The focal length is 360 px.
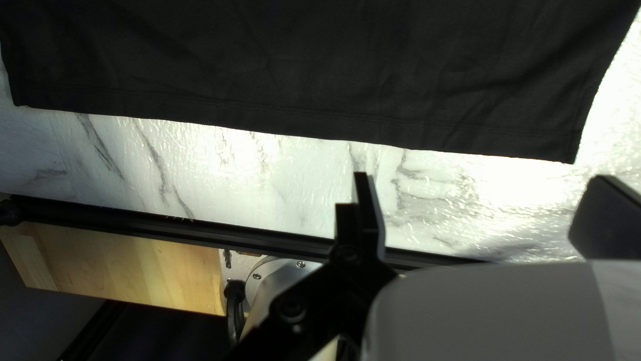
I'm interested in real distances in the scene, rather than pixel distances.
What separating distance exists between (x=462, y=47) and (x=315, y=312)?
0.234m

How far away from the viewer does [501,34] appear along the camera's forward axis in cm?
24.9

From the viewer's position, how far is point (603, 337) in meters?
0.062

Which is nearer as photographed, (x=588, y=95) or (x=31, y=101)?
(x=588, y=95)

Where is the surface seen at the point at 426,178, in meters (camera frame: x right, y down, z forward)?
(0.092, -0.010, 0.318)

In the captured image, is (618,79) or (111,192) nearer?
(618,79)

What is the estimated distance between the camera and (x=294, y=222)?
36.4cm

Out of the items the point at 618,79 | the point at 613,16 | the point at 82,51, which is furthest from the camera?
the point at 82,51

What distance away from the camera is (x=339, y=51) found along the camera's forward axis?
0.268 meters

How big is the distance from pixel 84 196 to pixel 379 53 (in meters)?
0.332

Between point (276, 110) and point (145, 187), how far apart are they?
16.7 centimetres

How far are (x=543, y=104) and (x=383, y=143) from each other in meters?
0.121

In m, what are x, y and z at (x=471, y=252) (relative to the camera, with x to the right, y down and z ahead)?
(0.147, 0.062, 0.355)

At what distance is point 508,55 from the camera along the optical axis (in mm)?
255

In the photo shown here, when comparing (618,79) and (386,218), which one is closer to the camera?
(618,79)

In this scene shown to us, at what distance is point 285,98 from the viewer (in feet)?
0.960

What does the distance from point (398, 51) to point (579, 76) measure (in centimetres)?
12.8

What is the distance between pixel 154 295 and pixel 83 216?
0.141 metres

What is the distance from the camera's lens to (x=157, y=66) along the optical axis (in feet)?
0.958

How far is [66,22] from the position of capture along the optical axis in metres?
0.282

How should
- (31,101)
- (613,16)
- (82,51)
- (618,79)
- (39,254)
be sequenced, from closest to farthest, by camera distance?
(613,16)
(618,79)
(82,51)
(31,101)
(39,254)

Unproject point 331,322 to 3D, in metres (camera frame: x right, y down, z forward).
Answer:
(0.002, 0.036, 0.099)

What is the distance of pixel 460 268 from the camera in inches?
3.03
